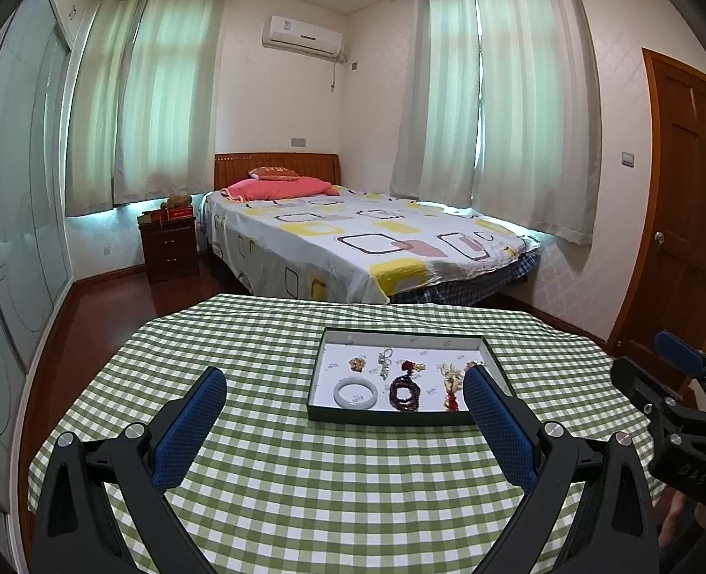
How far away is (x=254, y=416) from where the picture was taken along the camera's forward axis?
0.38m

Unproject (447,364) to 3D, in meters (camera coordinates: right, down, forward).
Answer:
(0.182, 0.148, 0.521)

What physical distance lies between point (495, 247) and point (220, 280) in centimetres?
185.4

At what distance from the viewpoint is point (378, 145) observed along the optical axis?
2.53m

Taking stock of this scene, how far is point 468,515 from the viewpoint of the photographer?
0.793ft

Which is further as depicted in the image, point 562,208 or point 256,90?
point 256,90

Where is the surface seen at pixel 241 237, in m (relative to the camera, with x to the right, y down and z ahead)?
(-0.598, -0.266, 1.453)

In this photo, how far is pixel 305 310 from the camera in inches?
27.04

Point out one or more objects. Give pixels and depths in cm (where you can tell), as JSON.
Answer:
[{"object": "dark nightstand", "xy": [170, 249], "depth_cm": 186.3}, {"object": "shallow dark-rimmed tray", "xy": [395, 416], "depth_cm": 37.0}, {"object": "dark red bead string", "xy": [404, 392]}, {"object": "silver pendant", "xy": [384, 361], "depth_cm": 52.4}, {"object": "bed", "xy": [360, 239], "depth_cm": 104.5}, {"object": "green checked tablecloth", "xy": [299, 492], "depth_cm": 27.5}]

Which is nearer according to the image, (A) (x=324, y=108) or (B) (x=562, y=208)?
(B) (x=562, y=208)

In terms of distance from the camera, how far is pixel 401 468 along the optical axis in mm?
315

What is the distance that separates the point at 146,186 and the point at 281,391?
227.1cm

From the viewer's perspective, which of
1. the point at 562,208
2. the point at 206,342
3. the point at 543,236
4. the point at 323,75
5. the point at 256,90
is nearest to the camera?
the point at 206,342

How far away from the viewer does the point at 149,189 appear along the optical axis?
1821 millimetres

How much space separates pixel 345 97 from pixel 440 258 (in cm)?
262.2

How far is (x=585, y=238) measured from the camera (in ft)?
4.26

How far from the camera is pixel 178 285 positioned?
6.175ft

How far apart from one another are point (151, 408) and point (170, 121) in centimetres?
237.3
